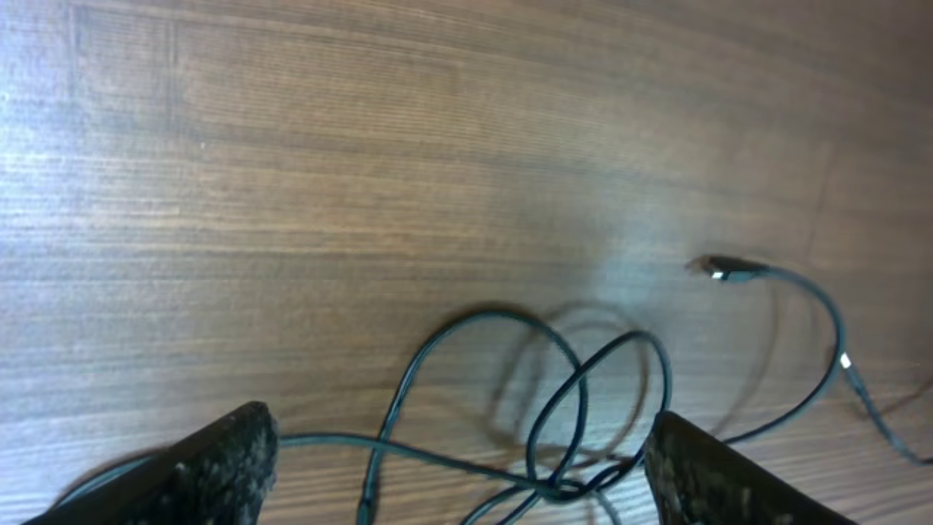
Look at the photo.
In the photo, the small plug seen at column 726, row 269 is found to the right of the gripper.
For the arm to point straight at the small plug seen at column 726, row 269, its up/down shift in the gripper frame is 7.9 cm down.
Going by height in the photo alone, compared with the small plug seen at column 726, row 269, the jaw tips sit lower.
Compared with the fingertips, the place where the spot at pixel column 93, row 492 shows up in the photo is lower.
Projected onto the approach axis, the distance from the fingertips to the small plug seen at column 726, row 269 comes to 22.9 cm.
